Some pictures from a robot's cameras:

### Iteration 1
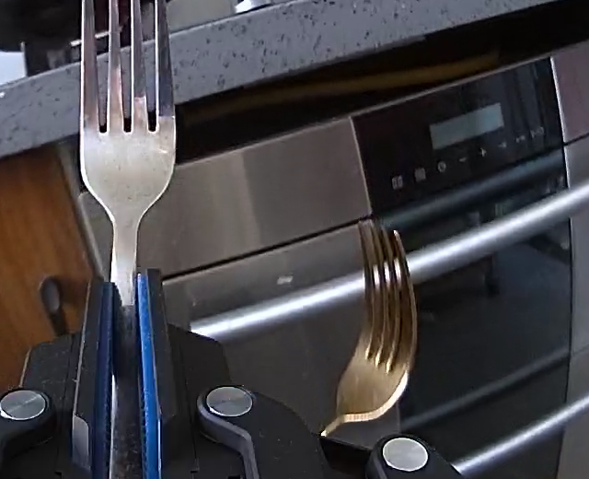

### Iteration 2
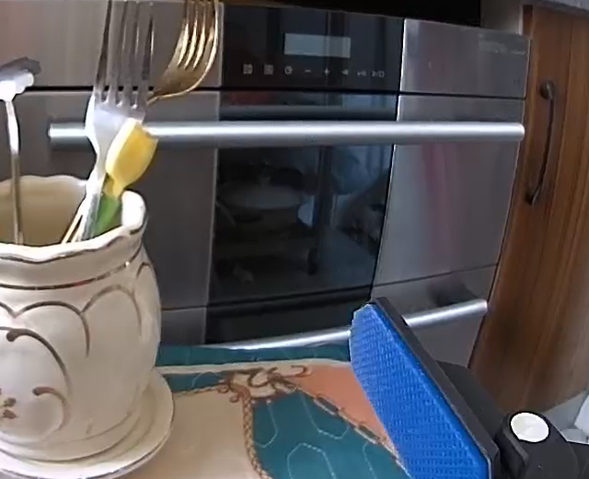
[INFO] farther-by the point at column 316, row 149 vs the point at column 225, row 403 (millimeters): 252
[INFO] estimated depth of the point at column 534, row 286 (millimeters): 778
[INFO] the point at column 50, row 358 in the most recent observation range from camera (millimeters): 173
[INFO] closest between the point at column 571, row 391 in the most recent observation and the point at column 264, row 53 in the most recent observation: point at column 264, row 53 in the most recent observation
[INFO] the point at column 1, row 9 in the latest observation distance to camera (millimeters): 369
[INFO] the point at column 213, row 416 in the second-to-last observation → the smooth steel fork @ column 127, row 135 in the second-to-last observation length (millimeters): 76
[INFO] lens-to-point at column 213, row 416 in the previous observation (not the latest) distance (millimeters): 80
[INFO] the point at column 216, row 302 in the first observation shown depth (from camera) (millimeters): 407
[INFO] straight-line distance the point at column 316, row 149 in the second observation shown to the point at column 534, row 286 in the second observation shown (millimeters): 443
